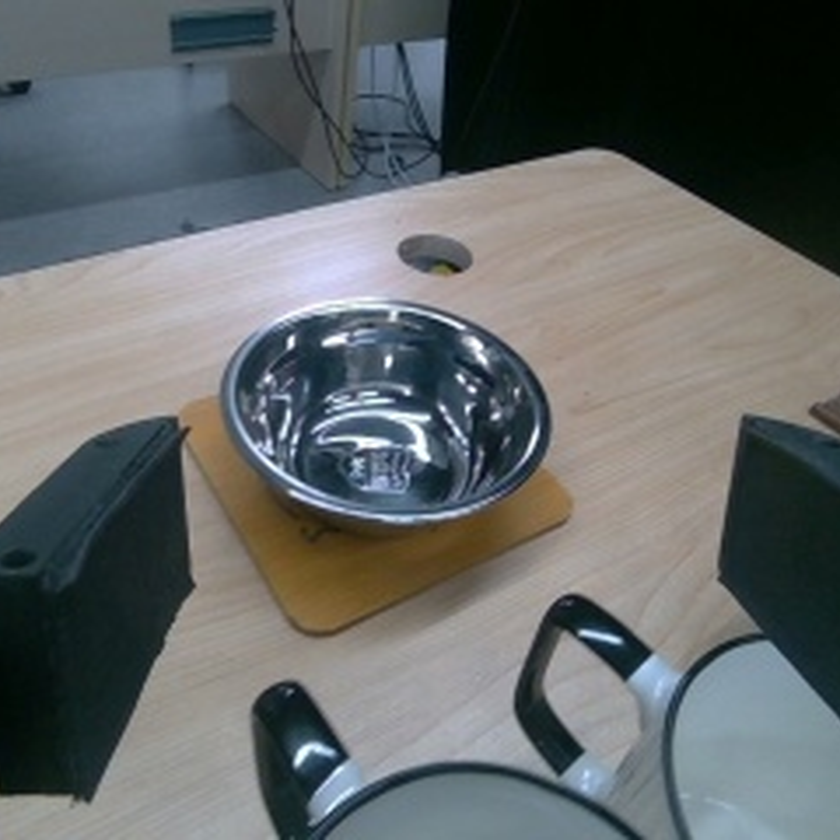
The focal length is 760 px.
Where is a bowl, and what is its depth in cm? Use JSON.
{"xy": [383, 400], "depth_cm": 35.7}
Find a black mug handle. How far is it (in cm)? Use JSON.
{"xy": [299, 747], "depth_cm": 17.1}
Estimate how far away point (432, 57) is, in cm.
187.1
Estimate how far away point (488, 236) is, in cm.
51.7
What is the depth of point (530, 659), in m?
0.219
